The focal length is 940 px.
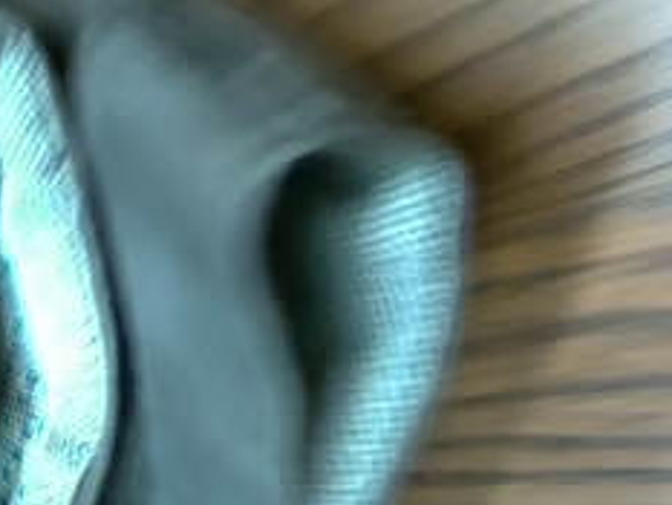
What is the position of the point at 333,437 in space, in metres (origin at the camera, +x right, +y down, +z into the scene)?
(-0.001, 0.024, 0.121)

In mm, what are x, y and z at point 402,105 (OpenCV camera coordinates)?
(10, -23, 153)

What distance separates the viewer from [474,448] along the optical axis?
158 millimetres

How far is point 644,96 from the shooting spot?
135 mm

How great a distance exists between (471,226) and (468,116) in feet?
0.055

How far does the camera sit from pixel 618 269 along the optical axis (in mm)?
141

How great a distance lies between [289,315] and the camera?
0.122 meters

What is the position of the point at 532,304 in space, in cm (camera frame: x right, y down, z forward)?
(2.9, 0.8, 14.8)

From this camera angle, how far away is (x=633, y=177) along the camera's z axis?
13.8 cm

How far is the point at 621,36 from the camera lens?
0.135m

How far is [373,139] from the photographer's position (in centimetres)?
11.3

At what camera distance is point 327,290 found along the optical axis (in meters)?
0.119

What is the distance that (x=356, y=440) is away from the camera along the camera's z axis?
119 millimetres

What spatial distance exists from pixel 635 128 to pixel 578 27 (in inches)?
0.64
